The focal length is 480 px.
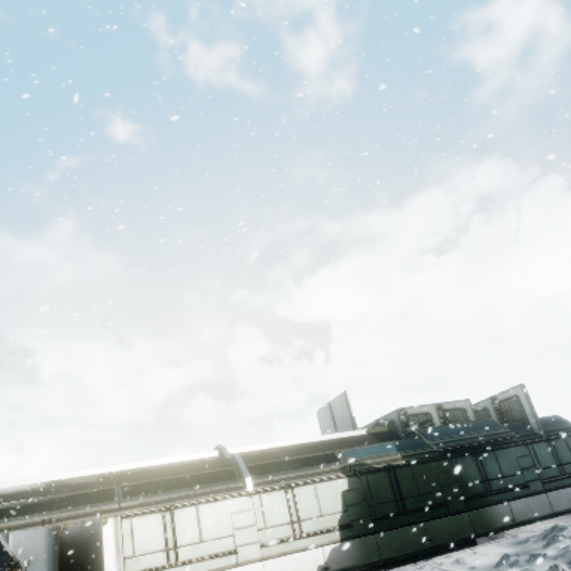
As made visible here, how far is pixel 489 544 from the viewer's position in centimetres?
1445

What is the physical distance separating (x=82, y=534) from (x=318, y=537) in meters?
6.50

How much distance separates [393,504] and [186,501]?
6.48 m

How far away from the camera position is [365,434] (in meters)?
18.5

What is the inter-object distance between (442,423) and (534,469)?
355 centimetres

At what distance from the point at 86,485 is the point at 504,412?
54.4 ft

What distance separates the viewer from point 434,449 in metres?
16.6

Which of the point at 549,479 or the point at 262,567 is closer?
the point at 262,567

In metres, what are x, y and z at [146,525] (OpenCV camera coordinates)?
(-3.69, 6.52, 11.88)

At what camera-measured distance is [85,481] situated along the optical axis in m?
14.2

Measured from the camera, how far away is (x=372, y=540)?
13.7 metres

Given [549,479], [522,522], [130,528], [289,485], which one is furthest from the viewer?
[549,479]

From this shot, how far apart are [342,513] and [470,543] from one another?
453cm

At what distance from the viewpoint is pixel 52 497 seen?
490 inches

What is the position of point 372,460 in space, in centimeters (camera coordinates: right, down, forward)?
(293, 614, 1564)

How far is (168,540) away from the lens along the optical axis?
39.0ft

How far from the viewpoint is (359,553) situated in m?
13.3

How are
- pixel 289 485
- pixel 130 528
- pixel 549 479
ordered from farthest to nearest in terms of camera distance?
pixel 549 479
pixel 289 485
pixel 130 528

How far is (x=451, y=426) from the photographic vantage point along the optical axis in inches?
671

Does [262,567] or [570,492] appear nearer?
[262,567]

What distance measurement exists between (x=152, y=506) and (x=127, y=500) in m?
0.76

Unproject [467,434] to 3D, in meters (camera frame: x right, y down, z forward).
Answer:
(6.43, 5.53, 16.55)
